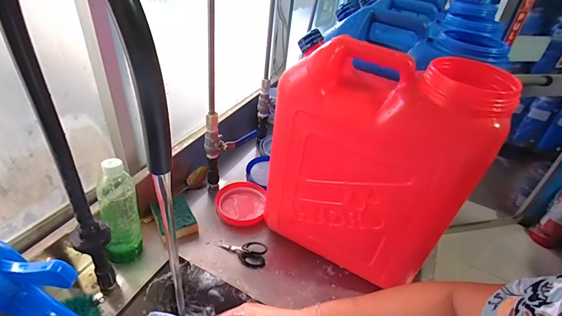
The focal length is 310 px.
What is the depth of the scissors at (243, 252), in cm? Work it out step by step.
Edges: (215, 246), (266, 246)
Physical size across the view: about 10.4 cm
Apparent size = 266 - 215 = 51 px
Distance from the camera = focal length * physical size / apparent size = 310 * 10.4 / 51 = 63.2 cm
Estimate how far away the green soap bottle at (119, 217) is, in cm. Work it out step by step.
Edges: (111, 158), (126, 264)
Physical size across the view: about 19.3 cm
Apparent size = sqrt((126 - 111)^2 + (264 - 158)^2) = 107 px
Distance from the camera = focal length * physical size / apparent size = 310 * 19.3 / 107 = 55.9 cm
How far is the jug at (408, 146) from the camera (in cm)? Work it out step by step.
Edges: (464, 58), (351, 273)
Physical size across the view: about 41.8 cm
Apparent size = sqrt((464 - 351)^2 + (273 - 58)^2) = 243 px
Distance from the camera = focal length * physical size / apparent size = 310 * 41.8 / 243 = 53.3 cm
